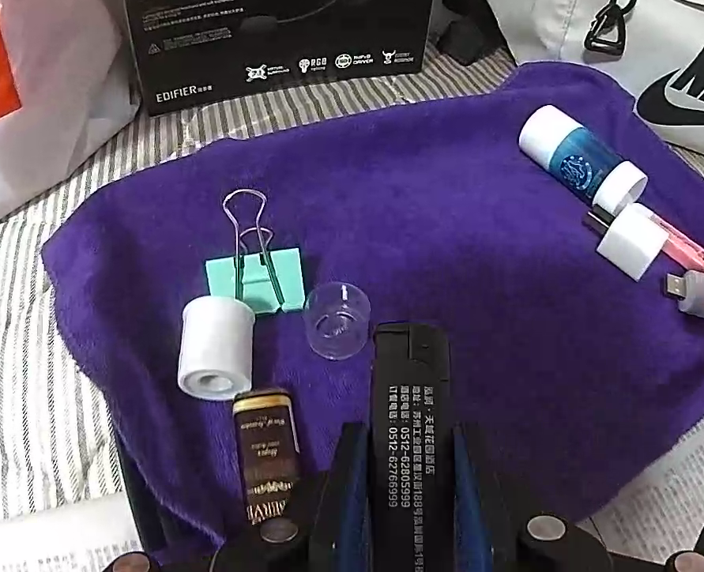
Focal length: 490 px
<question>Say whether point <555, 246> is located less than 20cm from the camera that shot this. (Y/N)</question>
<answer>N</answer>
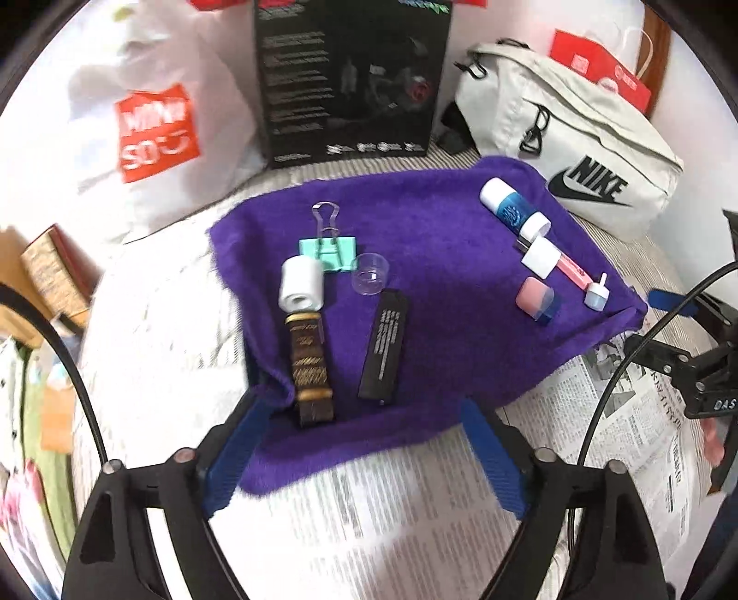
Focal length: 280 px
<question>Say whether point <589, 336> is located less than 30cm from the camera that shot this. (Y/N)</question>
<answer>Y</answer>
